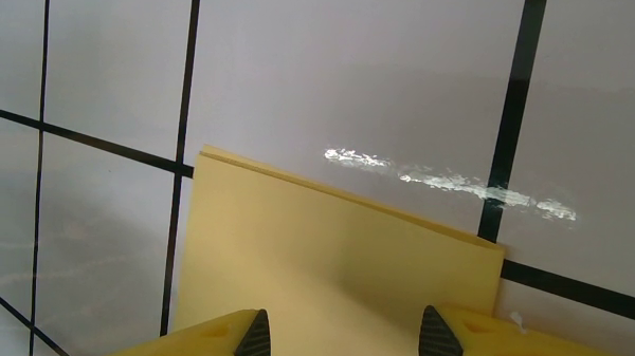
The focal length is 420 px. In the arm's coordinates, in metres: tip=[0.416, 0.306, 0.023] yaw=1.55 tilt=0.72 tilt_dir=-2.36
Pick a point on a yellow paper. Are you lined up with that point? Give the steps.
Yellow paper: at (344, 270)
Spot straight below the gripper: (368, 317)
Offset right in the image ≈ -0.006 m
Offset up in the image ≈ 0.011 m
Image right, in the arm's axes = (cos(yaw), sin(yaw)) = (cos(1.55), sin(1.55)) = (0.021, 1.000)
Image up, in the arm's axes = (-sin(yaw), cos(yaw)) = (-1.000, 0.021)
Move = offset right · image right + offset up · image up = -0.006 · (0.021, 1.000) + 0.011 · (-1.000, 0.021) = (-0.011, -0.006) m
Goal = tip + move = (0.416, 0.306) + (-0.011, -0.006) = (0.405, 0.300) m
Distance to move = √((-0.011)² + (-0.006)²) = 0.013 m
Lined up (within 0.02 m)? 0.013 < 0.02, so yes
